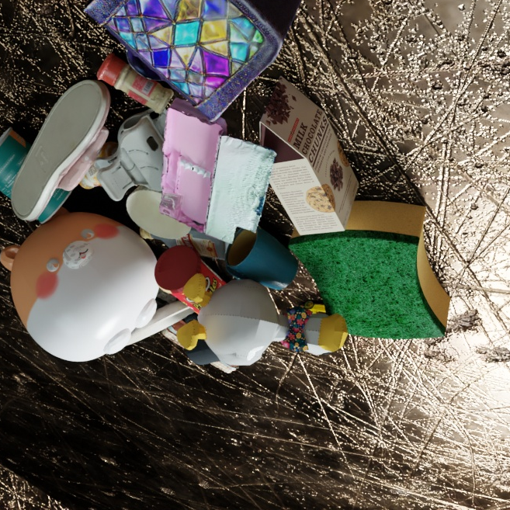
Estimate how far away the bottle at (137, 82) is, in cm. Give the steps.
Opposite edges: (101, 64), (168, 104)
Real size ≈ 11.2 cm
Apparent size = sqrt((168 - 101)^2 + (104 - 64)^2) = 78 px
Focal length ≈ 710 px
Depth = focal length * real size / apparent size = 710 * 11.2 / 78 = 101.9 cm
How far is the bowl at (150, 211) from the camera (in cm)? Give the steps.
Opposite edges: (135, 189), (179, 239)
Real size ≈ 11.0 cm
Apparent size = sqrt((179 - 135)^2 + (239 - 189)^2) = 67 px
Depth = focal length * real size / apparent size = 710 * 11.0 / 67 = 116.6 cm
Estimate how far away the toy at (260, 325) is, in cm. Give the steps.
Opposite edges: (179, 342), (344, 318)
Real size ≈ 27.4 cm
Apparent size = sqrt((344 - 179)^2 + (342 - 318)^2) = 167 px
Depth = focal length * real size / apparent size = 710 * 27.4 / 167 = 116.5 cm
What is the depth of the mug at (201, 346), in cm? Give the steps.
Opposite edges: (185, 318), (208, 364)
Real size ≈ 10.3 cm
Apparent size = sqrt((208 - 185)^2 + (364 - 318)^2) = 51 px
Depth = focal length * real size / apparent size = 710 * 10.3 / 51 = 143.4 cm
